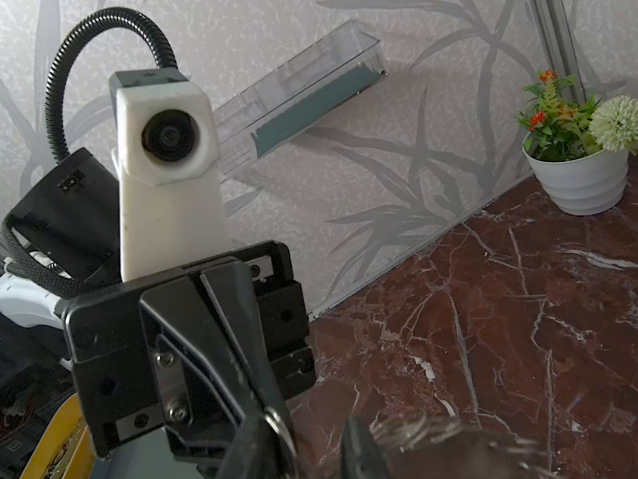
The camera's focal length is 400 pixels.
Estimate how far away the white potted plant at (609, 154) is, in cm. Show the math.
Actual size: about 17.6 cm
Edge pixels: (589, 214), (630, 97)
Apparent size = sqrt((630 - 589)^2 + (214 - 97)^2) = 124 px
Depth = focal length * actual size / apparent size = 400 * 17.6 / 124 = 56.8 cm
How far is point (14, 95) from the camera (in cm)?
64.9
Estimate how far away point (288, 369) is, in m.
0.19
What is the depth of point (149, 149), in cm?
15.5
